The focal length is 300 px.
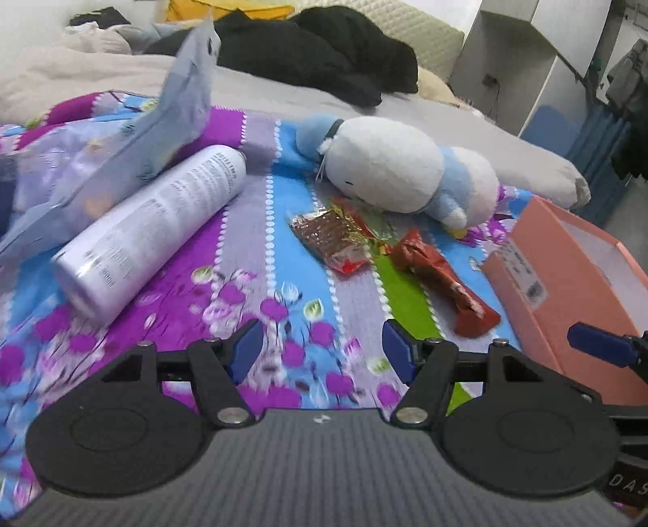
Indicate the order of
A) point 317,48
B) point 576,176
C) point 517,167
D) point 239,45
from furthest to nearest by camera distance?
point 576,176
point 517,167
point 317,48
point 239,45

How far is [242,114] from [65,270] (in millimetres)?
280

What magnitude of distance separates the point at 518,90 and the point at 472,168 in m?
1.94

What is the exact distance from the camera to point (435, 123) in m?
0.62

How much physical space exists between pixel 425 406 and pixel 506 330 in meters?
0.26

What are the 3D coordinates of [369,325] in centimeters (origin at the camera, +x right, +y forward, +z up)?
(3.6, 23.3, -5.6)

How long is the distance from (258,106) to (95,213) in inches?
11.06

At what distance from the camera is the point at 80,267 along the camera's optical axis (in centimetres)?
13.1

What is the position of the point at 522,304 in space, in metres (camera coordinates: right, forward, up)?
(0.209, 0.268, -0.053)

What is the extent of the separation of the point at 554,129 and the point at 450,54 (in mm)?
814

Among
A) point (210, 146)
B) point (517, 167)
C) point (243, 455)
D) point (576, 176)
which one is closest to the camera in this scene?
point (243, 455)

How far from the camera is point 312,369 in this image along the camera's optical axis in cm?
19.3

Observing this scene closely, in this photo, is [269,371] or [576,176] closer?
[269,371]

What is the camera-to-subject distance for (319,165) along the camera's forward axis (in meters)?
0.34

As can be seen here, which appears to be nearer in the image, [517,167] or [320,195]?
[320,195]

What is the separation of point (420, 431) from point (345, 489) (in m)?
0.02

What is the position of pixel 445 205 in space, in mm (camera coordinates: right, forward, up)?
(138, 323, 55)

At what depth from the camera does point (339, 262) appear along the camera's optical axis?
0.866 feet

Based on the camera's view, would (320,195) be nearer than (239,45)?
Yes

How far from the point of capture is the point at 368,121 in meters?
0.30

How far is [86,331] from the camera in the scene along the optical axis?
0.487 ft

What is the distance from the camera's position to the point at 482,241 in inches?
15.09

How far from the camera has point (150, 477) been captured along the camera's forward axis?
36mm
